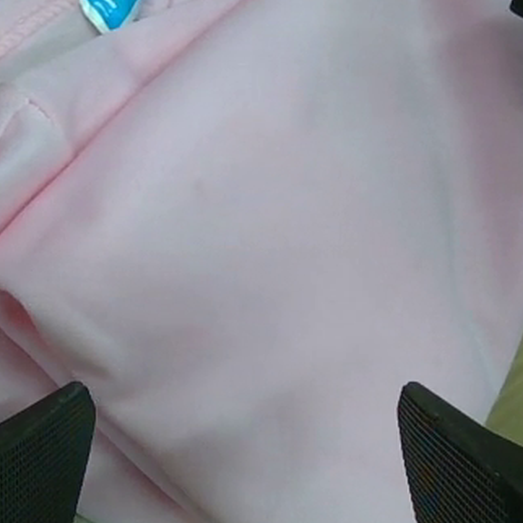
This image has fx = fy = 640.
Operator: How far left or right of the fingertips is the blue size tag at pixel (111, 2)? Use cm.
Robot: left: 4.3 cm
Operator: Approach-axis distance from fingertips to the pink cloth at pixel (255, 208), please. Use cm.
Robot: 7.0 cm
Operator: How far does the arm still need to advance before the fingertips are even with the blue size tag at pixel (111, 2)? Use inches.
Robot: 4.8 in
